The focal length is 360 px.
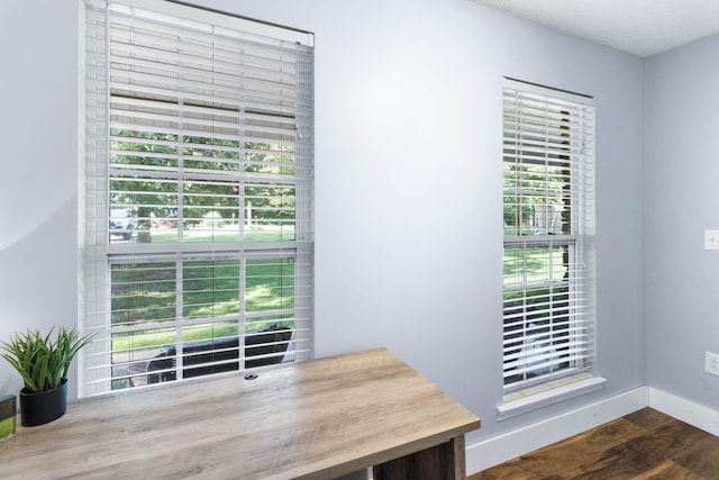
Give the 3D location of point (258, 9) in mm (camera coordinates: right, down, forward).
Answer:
(-419, -960, 1486)

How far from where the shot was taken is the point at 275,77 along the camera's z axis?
156cm

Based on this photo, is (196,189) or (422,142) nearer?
(196,189)

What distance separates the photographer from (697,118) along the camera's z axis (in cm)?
236

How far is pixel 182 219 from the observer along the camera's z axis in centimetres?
143

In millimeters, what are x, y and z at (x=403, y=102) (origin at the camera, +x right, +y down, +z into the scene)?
(219, -677, 1762)

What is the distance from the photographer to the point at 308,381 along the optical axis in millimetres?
1323

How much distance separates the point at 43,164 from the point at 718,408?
3.78 metres

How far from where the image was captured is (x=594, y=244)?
241 cm

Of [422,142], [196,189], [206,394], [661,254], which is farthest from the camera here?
[661,254]

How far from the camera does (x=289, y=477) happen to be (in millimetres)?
812

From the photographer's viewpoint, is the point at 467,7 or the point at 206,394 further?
the point at 467,7

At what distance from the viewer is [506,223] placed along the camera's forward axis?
7.02ft

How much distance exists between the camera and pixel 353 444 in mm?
936

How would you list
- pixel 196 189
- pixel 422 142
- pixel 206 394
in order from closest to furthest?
pixel 206 394
pixel 196 189
pixel 422 142

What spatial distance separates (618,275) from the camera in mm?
2510

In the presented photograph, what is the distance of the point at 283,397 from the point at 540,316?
1.80 m

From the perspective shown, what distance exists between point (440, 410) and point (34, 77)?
5.63 ft

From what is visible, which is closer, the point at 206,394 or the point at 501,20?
the point at 206,394

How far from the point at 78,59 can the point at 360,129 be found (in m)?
1.08

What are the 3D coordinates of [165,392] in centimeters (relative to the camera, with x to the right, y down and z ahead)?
(-68, 53, 125)

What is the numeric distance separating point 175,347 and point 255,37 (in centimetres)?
135

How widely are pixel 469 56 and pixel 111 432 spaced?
7.22 feet
